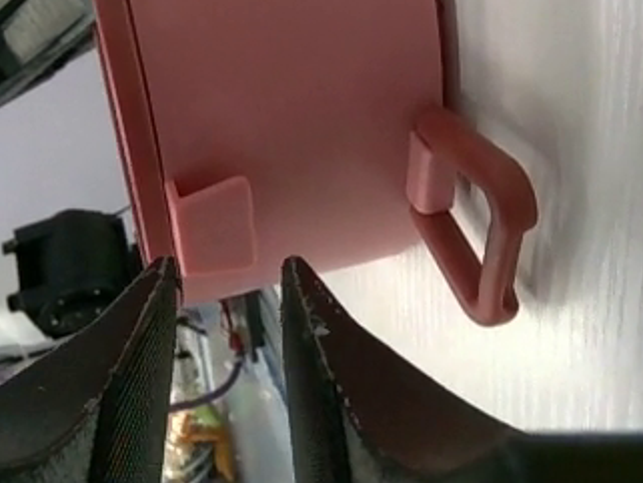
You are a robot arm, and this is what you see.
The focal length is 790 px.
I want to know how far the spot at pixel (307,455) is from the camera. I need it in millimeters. About 105 mm
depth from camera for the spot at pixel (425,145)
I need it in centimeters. About 16.1 cm
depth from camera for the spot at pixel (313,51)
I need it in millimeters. About 155 mm
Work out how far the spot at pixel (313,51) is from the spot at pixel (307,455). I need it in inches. About 3.2 in
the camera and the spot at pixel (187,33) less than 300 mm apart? Yes
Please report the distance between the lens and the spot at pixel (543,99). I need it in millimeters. About 139 mm
